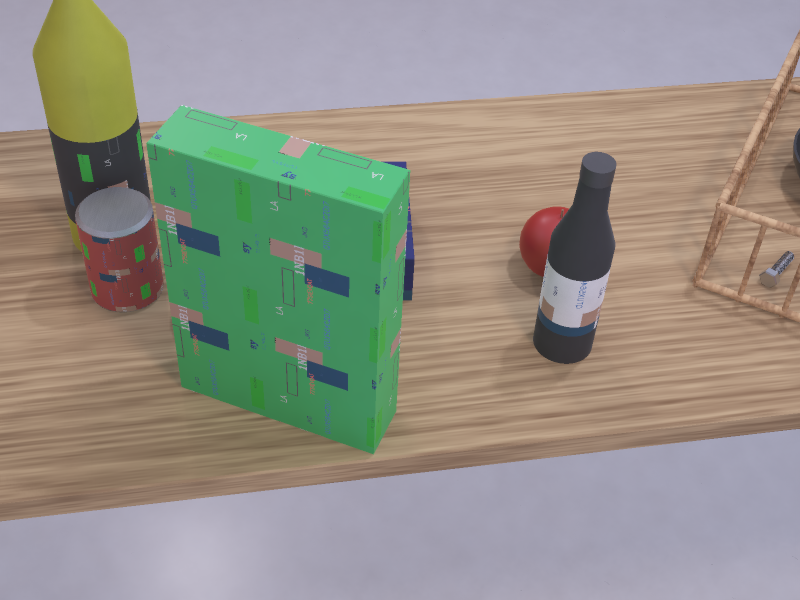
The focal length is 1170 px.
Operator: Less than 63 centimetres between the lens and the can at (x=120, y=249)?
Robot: Nope.
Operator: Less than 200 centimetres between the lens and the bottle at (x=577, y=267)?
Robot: Yep.
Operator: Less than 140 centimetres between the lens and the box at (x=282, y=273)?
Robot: Yep.
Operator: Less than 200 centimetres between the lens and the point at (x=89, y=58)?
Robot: Yep.
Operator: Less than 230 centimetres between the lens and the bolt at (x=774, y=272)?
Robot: Yep.
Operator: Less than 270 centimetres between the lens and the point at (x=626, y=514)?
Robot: Yep.
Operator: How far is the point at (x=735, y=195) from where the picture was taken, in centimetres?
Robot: 131.2
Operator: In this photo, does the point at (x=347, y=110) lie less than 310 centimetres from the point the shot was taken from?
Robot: Yep.
